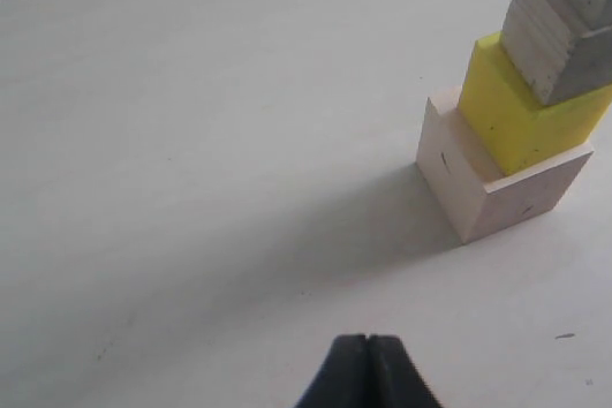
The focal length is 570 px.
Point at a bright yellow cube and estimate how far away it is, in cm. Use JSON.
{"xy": [523, 131], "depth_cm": 31.1}
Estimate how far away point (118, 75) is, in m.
0.477
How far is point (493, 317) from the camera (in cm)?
39.2
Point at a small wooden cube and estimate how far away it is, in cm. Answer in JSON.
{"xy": [482, 201], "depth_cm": 35.7}
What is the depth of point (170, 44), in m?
0.494
